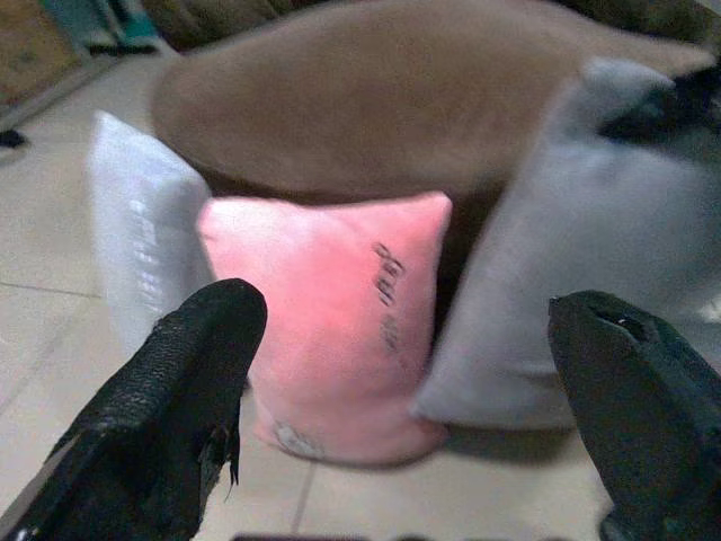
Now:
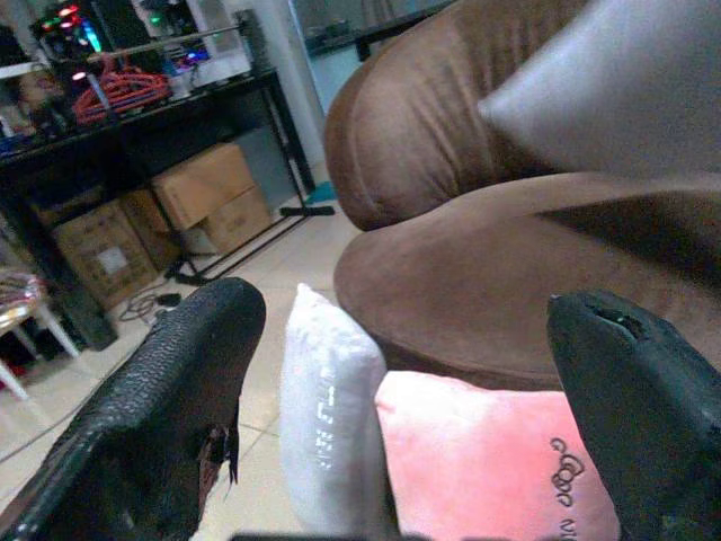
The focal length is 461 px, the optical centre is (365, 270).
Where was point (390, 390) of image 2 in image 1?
[213, 219]
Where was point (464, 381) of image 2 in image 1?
[291, 201]
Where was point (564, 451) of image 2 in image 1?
[389, 257]
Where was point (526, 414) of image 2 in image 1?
[353, 227]
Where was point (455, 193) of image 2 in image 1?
[285, 8]
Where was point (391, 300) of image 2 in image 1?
[213, 124]
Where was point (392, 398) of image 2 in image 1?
[217, 227]
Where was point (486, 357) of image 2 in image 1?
[315, 177]
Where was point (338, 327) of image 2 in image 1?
[151, 157]
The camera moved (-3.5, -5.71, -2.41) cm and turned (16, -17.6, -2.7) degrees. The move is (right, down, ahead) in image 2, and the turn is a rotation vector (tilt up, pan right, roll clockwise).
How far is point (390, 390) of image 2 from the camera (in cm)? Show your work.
Match in image 1: (213, 219)
Lens distortion: small
With the camera's turn undone = (213, 219) rotated by (-16, 17.6, 2.7) degrees = (360, 345)
Parallax in y = 345 − 390 = -45 px
Pixels from centre = 345 − 270 = 75 px
Depth = (focal length × move down − pixels from centre × move ahead) ÷ parallax = (461 × (-5.71) − 75 × (-2.41)) ÷ (-45) = (-2632.31 − (-180.75)) ÷ (-45) = -2451.56 ÷ (-45) = 54.5 cm
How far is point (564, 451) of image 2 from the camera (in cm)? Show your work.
Match in image 1: (389, 257)
Lens distortion: small
With the camera's turn undone = (389, 257) rotated by (-16, 17.6, 2.7) degrees = (540, 398)
Parallax in y = 398 − 451 = -53 px
Pixels from centre = 398 − 270 = 128 px
Depth = (focal length × move down − pixels from centre × move ahead) ÷ parallax = (461 × (-5.71) − 128 × (-2.41)) ÷ (-53) = (-2632.31 − (-308.48)) ÷ (-53) = -2323.83 ÷ (-53) = 43.8 cm
